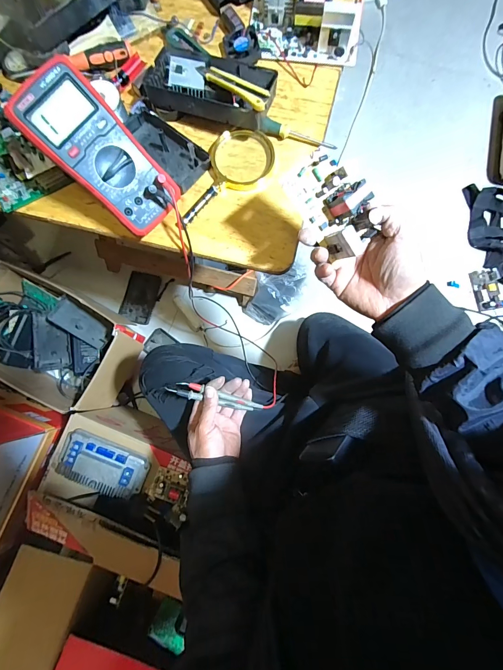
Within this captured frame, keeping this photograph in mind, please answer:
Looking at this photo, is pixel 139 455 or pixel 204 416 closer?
pixel 204 416

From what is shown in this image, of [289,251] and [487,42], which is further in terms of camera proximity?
[487,42]

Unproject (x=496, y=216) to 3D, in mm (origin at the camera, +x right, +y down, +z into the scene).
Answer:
(754, -365, 974)

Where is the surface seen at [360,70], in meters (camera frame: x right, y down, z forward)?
(0.363, -0.884, 1.060)

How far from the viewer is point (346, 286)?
0.38 meters

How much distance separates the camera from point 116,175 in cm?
38.2

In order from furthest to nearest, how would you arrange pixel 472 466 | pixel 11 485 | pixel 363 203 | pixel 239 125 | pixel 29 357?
pixel 29 357 > pixel 11 485 > pixel 239 125 > pixel 363 203 > pixel 472 466

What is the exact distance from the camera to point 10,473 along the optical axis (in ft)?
1.97

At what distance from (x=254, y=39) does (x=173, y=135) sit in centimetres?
18.7

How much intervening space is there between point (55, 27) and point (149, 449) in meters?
0.69

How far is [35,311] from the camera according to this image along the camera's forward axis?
85.1cm

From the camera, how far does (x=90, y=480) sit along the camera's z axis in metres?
0.61

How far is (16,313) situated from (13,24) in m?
0.62

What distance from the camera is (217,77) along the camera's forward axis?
421 mm

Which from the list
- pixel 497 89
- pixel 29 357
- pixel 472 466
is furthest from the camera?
pixel 497 89

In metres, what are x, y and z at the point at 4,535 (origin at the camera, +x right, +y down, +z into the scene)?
(-0.507, 0.412, 0.652)

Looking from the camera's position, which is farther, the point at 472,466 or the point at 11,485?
the point at 11,485

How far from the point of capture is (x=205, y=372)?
56.7 centimetres

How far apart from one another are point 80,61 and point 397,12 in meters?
1.20

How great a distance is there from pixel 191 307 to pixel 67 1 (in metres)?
0.64

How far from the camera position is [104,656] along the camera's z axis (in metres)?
0.66

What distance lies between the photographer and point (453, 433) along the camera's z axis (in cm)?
33.8

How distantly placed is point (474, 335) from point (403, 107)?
3.565ft
